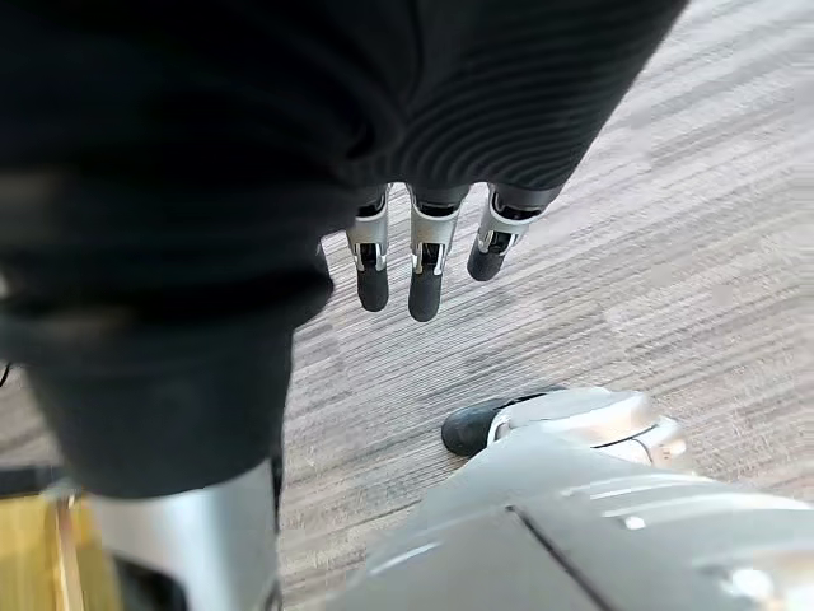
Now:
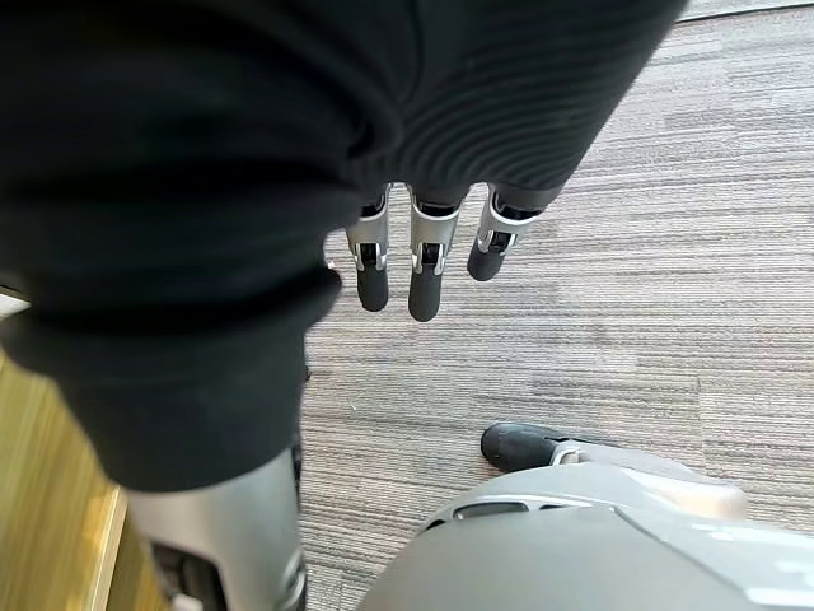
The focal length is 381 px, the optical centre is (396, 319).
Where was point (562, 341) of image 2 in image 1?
[475, 315]
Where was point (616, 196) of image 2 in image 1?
hidden
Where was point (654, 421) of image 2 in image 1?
[577, 352]
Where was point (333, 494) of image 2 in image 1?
[326, 556]
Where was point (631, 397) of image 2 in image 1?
[551, 339]
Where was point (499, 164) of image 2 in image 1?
on the gripper
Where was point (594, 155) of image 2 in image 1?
hidden
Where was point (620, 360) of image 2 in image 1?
[528, 311]
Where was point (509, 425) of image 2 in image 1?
[461, 412]
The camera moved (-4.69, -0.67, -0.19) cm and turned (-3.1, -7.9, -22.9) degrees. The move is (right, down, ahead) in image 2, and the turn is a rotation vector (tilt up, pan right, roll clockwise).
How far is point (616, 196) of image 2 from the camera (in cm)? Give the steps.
In image 1: hidden, so can't triangulate
Estimated depth: about 56.3 cm
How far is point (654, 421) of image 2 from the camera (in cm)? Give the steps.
In image 1: (577, 352)
Lens distortion: small
Corrected for the turn = (577, 352) rotated by (3.1, 7.9, 22.9) degrees = (617, 417)
Disparity in x = 617 - 654 = -37 px
Pixels from centre = 617 - 396 = 221 px
Depth = (focal length * move right - pixels from centre * move ahead) / disparity = (381 * (-4.69) - 221 * (-0.19)) / (-37) = (-1786.89 - (-41.99)) / (-37) = -1744.9 / (-37) = 47.2 cm
